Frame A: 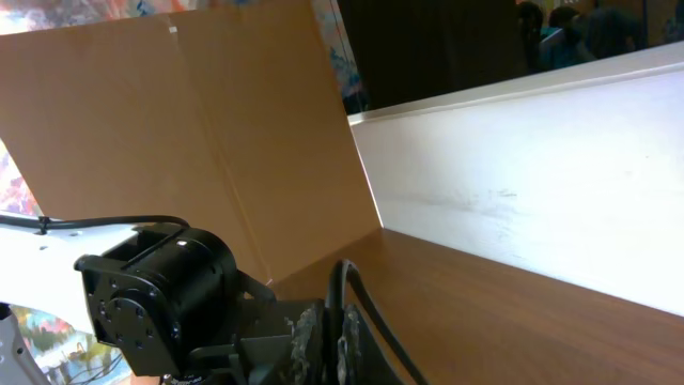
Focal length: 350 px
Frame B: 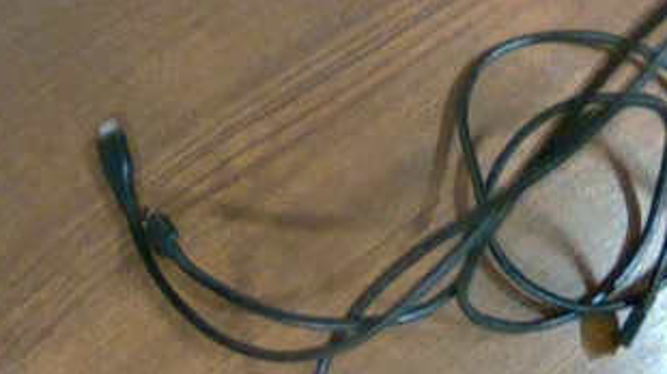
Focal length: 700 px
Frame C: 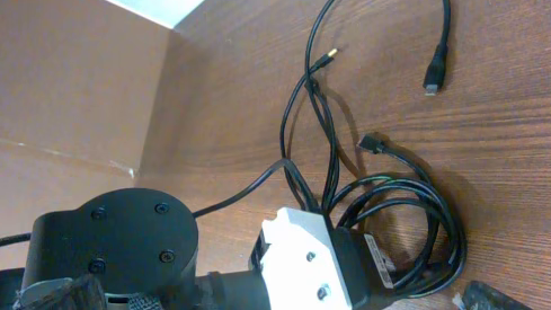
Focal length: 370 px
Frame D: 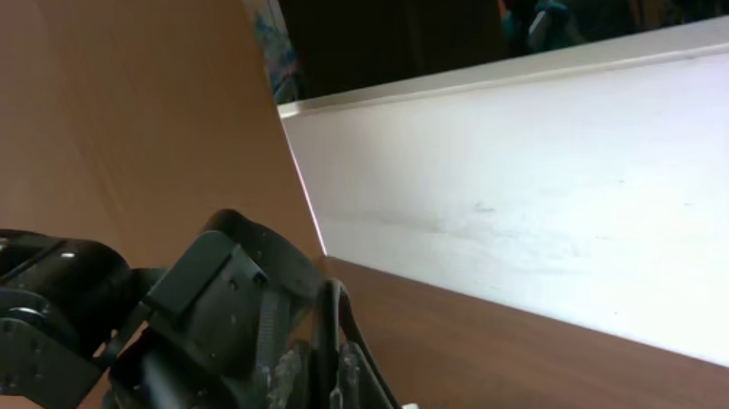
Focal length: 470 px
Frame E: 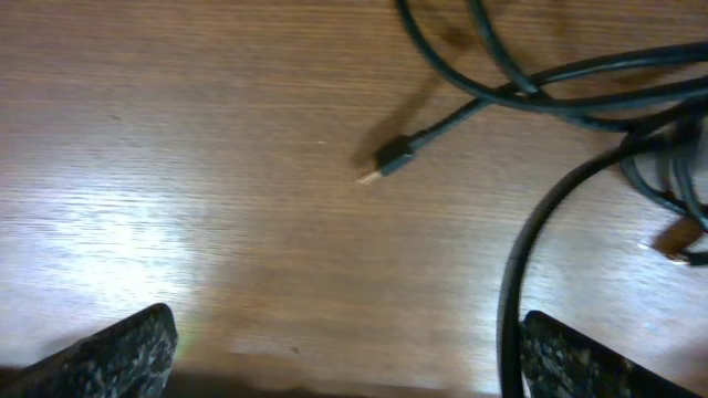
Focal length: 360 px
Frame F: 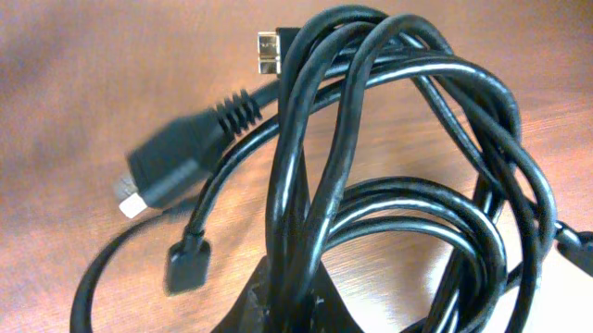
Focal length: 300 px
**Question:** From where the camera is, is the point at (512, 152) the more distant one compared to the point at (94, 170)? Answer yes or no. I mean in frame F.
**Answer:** No.

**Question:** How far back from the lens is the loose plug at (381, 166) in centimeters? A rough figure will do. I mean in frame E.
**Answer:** From where the picture was taken, the loose plug at (381, 166) is about 19 centimeters away.

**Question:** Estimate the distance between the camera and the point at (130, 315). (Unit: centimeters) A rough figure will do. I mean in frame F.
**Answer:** In camera coordinates, the point at (130, 315) has a depth of 21 centimeters.

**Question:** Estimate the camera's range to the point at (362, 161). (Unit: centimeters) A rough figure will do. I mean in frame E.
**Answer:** Along the camera's viewing axis, the point at (362, 161) is 19 centimeters out.

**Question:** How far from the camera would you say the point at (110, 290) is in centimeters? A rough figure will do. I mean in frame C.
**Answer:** Looking through the camera, the point at (110, 290) is about 14 centimeters away.

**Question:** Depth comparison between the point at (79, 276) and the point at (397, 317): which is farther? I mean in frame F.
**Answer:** Of the point at (79, 276) and the point at (397, 317), the more remote from the camera is the point at (397, 317).

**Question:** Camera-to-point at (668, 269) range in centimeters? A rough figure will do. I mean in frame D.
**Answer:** The camera is separated from the point at (668, 269) by 59 centimeters.

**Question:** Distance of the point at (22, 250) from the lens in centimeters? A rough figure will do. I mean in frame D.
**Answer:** The camera sees the point at (22, 250) at a depth of 23 centimeters.

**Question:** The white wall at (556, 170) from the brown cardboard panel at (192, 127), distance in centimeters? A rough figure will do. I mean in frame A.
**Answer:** The estimated distance from the brown cardboard panel at (192, 127) to the white wall at (556, 170) is 81 centimeters.

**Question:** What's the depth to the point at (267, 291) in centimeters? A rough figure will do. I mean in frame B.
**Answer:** The range from the camera to the point at (267, 291) is 34 centimeters.

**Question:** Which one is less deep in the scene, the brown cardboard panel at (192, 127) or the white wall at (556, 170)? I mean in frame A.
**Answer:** The brown cardboard panel at (192, 127) and the white wall at (556, 170) differ in depth, and the closer of them is the white wall.

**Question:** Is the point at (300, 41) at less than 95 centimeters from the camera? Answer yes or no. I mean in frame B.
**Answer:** Yes.

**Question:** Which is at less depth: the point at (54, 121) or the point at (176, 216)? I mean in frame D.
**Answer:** In the comparison between the point at (54, 121) and the point at (176, 216), the closer to the camera is the point at (54, 121).

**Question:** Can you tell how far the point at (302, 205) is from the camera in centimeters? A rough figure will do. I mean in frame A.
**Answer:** Relative to the camera, the point at (302, 205) sits at a depth of 104 centimeters.

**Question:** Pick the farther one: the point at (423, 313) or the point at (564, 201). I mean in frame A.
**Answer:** Of the point at (423, 313) and the point at (564, 201), the more distant from the viewpoint is the point at (423, 313).

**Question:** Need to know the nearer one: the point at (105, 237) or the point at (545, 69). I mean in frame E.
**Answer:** The nearer to the camera, of the point at (105, 237) and the point at (545, 69), is the point at (545, 69).

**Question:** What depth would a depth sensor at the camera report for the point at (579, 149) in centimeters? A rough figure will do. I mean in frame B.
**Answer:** The distance between the camera and the point at (579, 149) comes out to 39 centimeters.

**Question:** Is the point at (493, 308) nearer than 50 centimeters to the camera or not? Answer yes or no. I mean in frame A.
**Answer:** No.

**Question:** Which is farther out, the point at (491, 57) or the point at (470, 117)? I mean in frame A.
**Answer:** Ranking the point at (491, 57) and the point at (470, 117) by depth, the farther comes out as the point at (491, 57).

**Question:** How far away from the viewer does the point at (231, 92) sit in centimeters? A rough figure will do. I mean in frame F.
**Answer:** The camera sees the point at (231, 92) at a depth of 26 centimeters.

